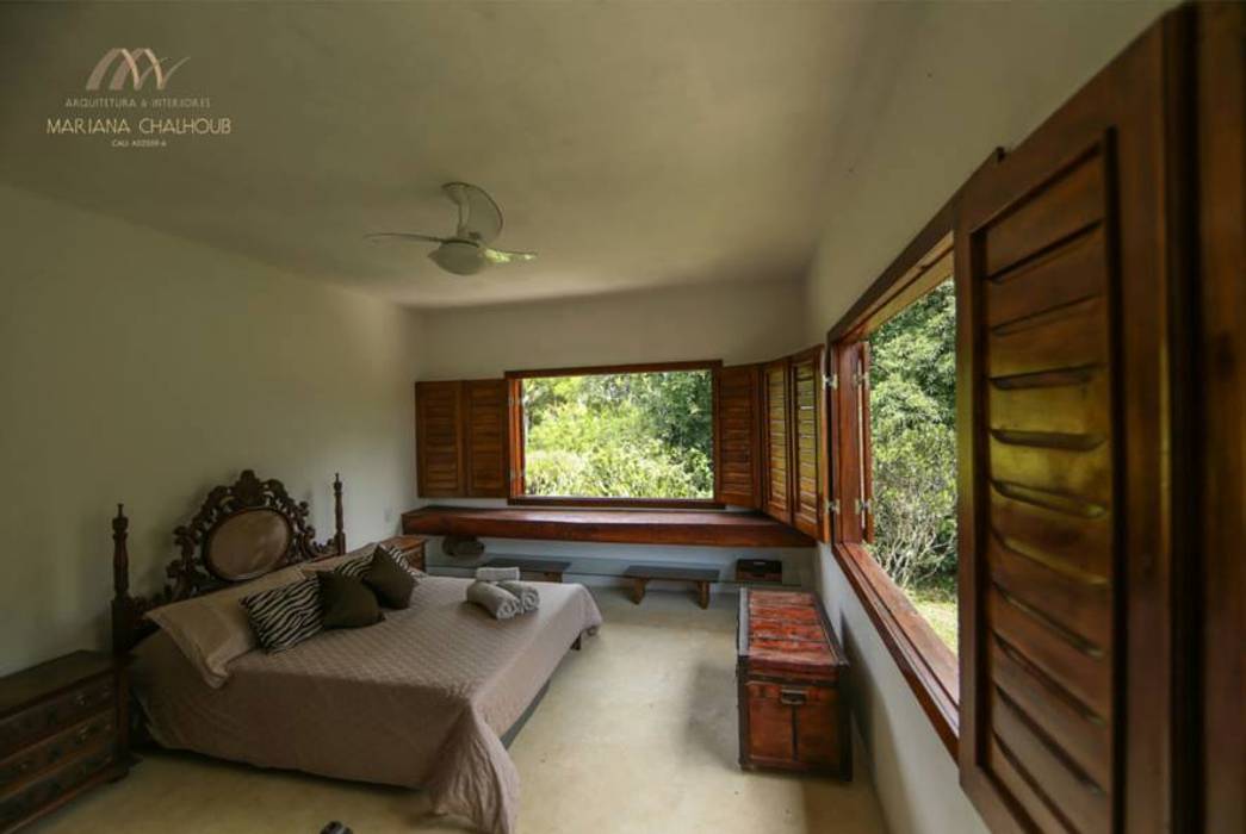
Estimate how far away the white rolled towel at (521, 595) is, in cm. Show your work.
Endpoints: (509, 580), (531, 612)
Actual size ≈ 22.5 cm
Apparent size = √((531 − 509)² + (612 − 580)²) = 39 px
Focal length ≈ 470 px
Depth = focal length × actual size ÷ apparent size = 470 × 22.5 ÷ 39 = 271.2 cm
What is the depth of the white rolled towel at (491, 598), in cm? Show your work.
Endpoints: (469, 584), (519, 615)
Actual size ≈ 32.9 cm
Apparent size = √((519 − 469)² + (615 − 584)²) = 59 px
Depth = focal length × actual size ÷ apparent size = 470 × 32.9 ÷ 59 = 262.1 cm
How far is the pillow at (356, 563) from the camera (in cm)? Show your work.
Endpoints: (343, 575), (376, 545)
Actual size ≈ 26.8 cm
Apparent size = √((376 − 343)² + (575 − 545)²) = 45 px
Depth = focal length × actual size ÷ apparent size = 470 × 26.8 ÷ 45 = 279.9 cm
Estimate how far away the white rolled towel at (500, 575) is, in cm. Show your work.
Endpoints: (474, 574), (520, 574)
Actual size ≈ 30.3 cm
Apparent size = 520 − 474 = 46 px
Depth = focal length × actual size ÷ apparent size = 470 × 30.3 ÷ 46 = 309.6 cm
